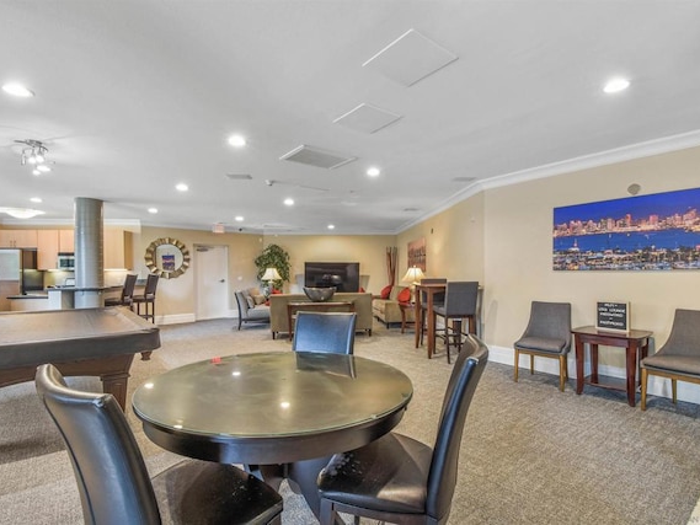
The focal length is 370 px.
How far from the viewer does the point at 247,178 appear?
4.86 m

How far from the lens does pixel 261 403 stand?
149cm

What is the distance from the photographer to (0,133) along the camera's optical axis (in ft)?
10.5

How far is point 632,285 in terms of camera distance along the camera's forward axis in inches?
149

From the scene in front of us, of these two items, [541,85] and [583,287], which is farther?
[583,287]

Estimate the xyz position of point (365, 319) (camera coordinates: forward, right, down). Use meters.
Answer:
(6.84, 0.29, 1.04)

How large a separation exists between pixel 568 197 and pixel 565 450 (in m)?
2.84

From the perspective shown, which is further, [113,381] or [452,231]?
[452,231]

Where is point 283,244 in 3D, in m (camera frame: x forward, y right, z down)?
(10.71, -1.91, -0.53)

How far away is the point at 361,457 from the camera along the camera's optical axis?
1565mm

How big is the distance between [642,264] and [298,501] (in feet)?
12.5

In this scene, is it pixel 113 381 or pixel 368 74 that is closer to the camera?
pixel 368 74

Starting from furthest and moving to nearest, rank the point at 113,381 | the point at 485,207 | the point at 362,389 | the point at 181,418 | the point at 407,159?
the point at 485,207
the point at 407,159
the point at 113,381
the point at 362,389
the point at 181,418

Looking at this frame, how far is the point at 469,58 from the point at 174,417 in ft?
7.63

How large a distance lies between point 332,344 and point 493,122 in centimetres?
224

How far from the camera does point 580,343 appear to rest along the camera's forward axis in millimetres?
3656

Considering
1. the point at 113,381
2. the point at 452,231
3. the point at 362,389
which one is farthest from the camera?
the point at 452,231

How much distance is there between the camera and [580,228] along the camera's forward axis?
13.5ft

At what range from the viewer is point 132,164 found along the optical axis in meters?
4.18

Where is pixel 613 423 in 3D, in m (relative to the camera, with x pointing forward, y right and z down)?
(2.98, 2.11, 1.29)

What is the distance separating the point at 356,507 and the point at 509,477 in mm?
1352

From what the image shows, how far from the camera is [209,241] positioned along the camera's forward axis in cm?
974

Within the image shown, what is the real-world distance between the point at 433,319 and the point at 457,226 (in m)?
1.76
